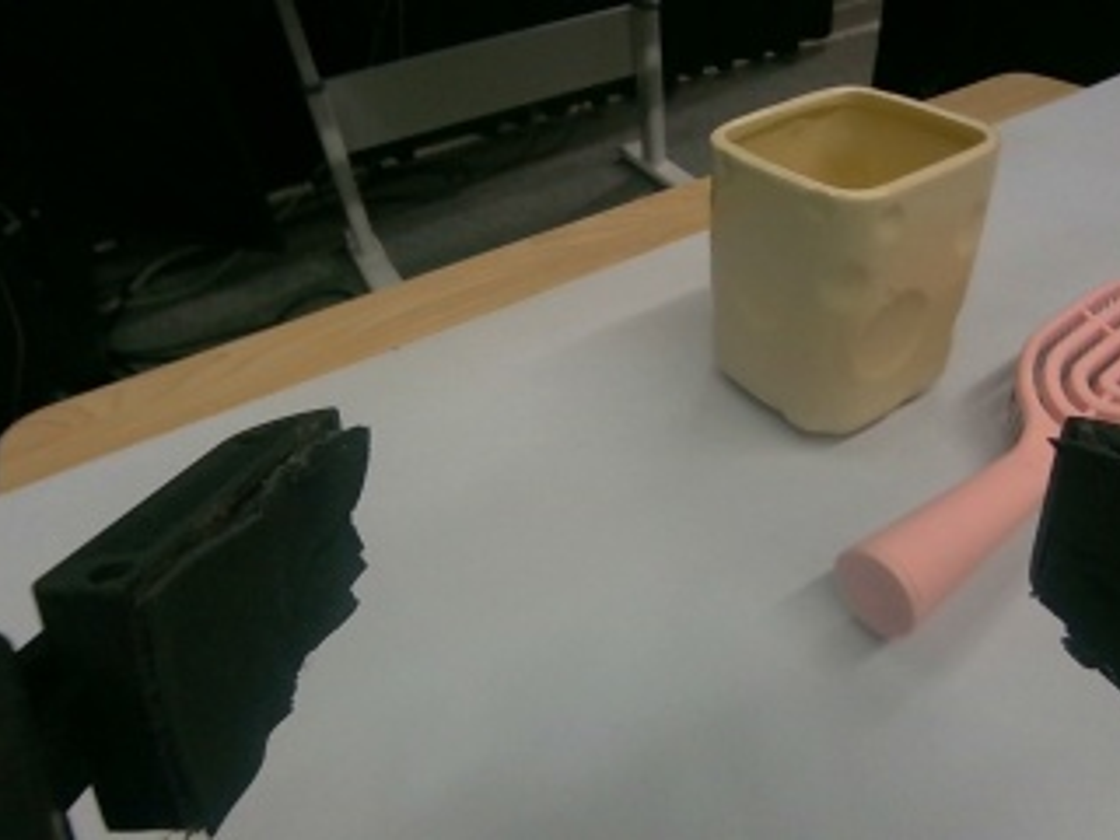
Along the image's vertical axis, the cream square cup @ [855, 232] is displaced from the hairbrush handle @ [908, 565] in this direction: up.
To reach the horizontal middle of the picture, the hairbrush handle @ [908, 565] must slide left.
